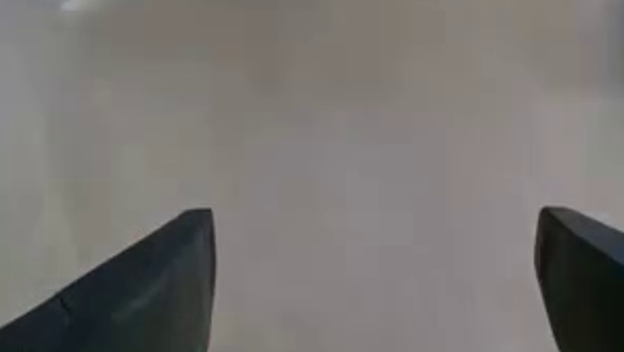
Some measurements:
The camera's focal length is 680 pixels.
Question: Is point [273, 296] less than 52 cm out from the lens?
Answer: yes

Question: Depth to point [45, 34], please. Report lengths in centimeters. Answer in a sentence.
Answer: It's roughly 25.1 cm from the lens.

Question: which one is more distant point [616, 103] or point [608, 256]
Tell me briefly.
Answer: Point [616, 103].

Question: Tell me the distance from the camera to point [172, 244]. Report lengths in centimeters. Tell me briefly.
Answer: About 9.1 cm.

Question: Seen from the camera, which is farther off, point [204, 246] or point [72, 32]? Answer in a sentence.
Answer: It would be point [72, 32].

Question: In the actual world, point [616, 103] is how far from point [608, 256], in centimeters? Tell me briefly.
Answer: Straight line: 19.1 cm.

